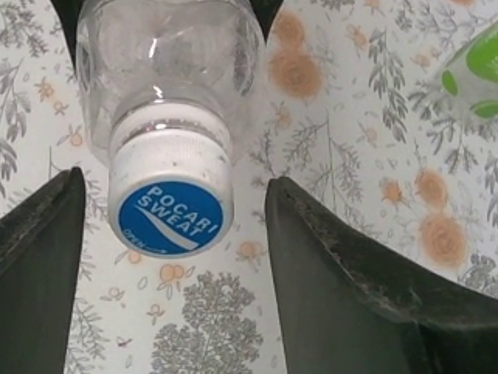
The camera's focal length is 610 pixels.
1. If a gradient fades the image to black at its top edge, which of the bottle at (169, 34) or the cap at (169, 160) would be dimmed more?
the bottle
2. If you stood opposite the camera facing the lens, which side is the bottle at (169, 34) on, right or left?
right
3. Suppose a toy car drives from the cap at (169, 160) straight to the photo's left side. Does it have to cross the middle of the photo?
no
